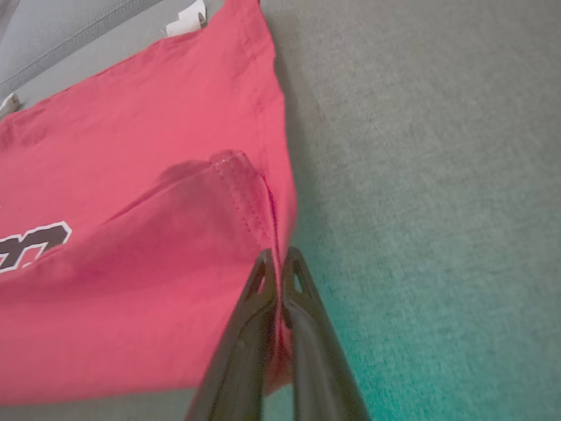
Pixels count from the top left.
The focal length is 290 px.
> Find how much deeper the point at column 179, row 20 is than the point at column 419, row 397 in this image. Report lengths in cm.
13.6 cm
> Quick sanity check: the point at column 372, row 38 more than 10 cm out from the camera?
yes
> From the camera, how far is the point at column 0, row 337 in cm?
13.9 cm
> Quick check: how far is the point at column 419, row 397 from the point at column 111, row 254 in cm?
13.5 cm
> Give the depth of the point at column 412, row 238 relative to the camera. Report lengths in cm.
12.1 cm
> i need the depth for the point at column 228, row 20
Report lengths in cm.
19.1 cm
